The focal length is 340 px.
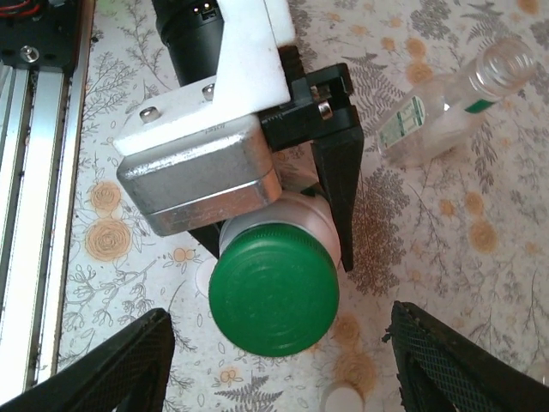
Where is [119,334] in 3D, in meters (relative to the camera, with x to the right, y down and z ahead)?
(-0.035, 0.028, 0.075)

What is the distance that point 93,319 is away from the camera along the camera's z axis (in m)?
0.285

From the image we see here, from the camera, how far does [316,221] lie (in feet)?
0.432

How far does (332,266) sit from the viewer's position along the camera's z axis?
0.336ft

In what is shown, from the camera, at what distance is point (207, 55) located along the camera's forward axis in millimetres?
146

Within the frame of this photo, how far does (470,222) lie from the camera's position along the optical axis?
0.390 metres

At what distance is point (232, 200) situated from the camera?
3.72 inches

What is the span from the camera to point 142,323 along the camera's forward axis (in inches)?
3.14

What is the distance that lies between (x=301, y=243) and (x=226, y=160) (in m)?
0.033

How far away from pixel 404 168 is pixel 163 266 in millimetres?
284

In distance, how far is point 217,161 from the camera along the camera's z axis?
0.087 meters

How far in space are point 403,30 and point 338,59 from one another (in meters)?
0.113

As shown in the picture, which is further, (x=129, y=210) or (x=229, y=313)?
(x=129, y=210)

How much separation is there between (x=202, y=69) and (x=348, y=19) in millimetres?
349

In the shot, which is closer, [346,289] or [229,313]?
[229,313]

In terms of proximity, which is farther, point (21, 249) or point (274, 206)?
point (21, 249)

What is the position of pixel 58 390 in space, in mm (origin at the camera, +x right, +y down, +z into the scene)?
(-36, 30, 54)

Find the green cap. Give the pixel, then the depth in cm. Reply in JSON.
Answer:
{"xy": [273, 296], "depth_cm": 10.1}
